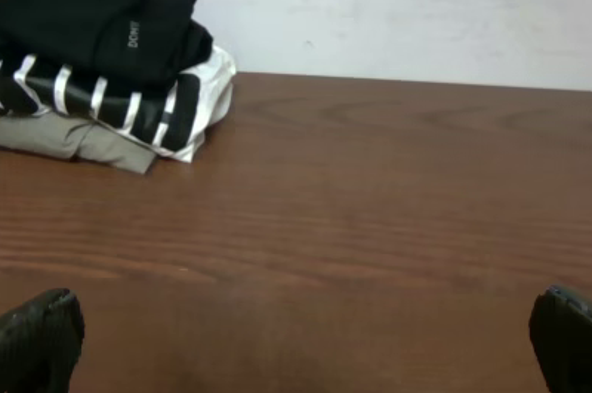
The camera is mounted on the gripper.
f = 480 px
Q: How far is the cloth seen at [58, 136] in front of your fingers, counting only the gripper's forward direction?
A: 288 mm
Q: Which way should the end effector shift to line up with the cloth seen at [58, 136], left or right?
A: left
